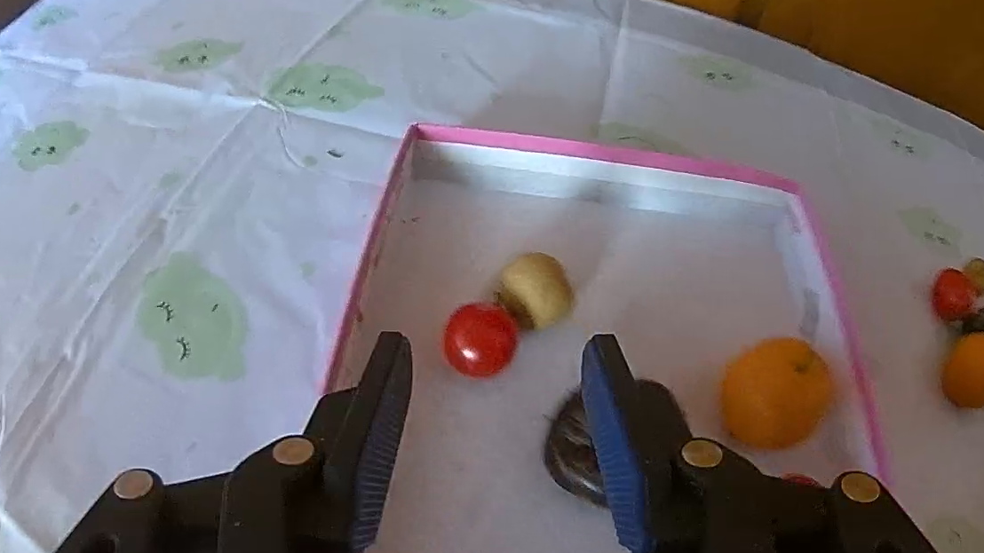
<question>Would pushing the tan kiwi to the left, as seen from the camera, move it toward the big orange at column 774, row 393?</question>
<answer>No</answer>
<question>If a sheet slid horizontally across the camera's lens and covered the red tomato at column 481, row 340 before the big orange at column 774, row 393, which side did it come in from, left or right?</question>
<answer>Left</answer>
<question>Rotating the picture 90 degrees counterclockwise, which would sit farther left, the dark fruit at column 570, row 451 or the red tomato at column 481, row 340?</question>
<answer>The red tomato</answer>
